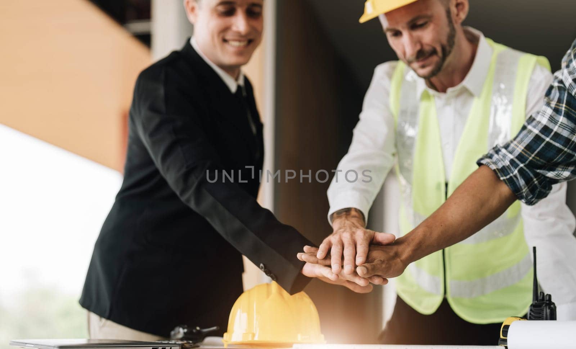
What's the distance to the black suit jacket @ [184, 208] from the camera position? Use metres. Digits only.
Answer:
2.146
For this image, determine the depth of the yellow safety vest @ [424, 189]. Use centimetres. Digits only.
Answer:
218.0
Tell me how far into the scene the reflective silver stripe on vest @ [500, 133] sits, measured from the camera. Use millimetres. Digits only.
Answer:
2140
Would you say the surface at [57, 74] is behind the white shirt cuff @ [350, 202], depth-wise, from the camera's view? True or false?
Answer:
True.
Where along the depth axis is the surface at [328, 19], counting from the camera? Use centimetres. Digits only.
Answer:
229.7
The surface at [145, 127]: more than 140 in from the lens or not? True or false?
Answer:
False.
